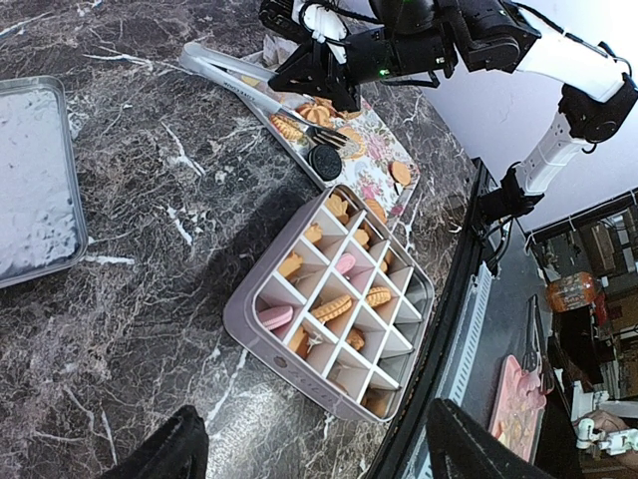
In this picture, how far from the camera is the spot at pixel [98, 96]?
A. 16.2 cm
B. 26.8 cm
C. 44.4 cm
B
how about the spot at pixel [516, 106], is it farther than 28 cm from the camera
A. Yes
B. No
A
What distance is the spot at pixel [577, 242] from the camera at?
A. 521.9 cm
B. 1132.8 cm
A
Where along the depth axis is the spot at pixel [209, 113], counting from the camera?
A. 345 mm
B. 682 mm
A
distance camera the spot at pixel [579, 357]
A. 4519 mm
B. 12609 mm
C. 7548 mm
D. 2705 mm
D
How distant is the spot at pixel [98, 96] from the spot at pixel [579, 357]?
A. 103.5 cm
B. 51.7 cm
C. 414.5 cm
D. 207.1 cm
C
